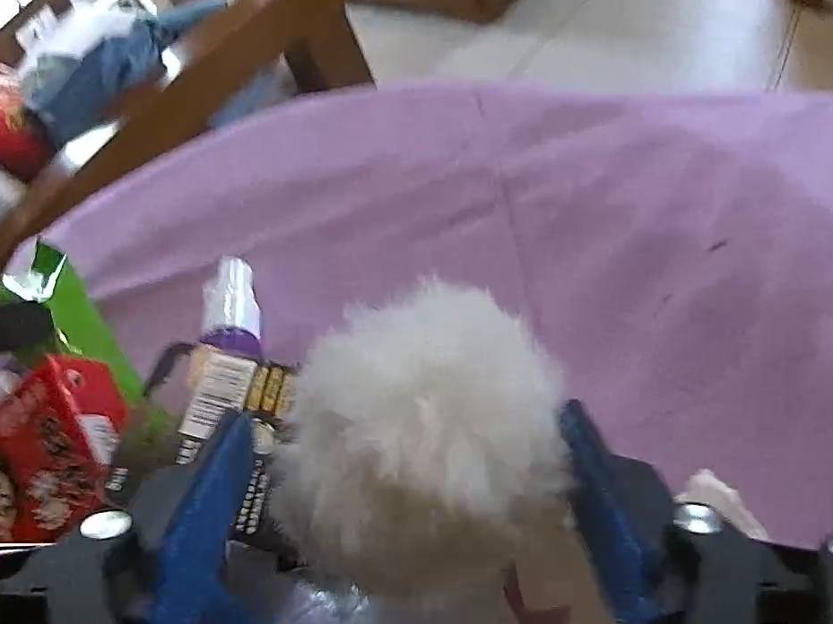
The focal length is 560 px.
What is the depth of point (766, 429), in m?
0.122
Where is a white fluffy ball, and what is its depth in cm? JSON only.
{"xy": [427, 455], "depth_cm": 9.5}
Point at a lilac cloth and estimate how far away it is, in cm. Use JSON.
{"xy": [736, 281], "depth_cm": 14.5}
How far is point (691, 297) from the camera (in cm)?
14.9
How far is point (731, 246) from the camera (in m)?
0.151
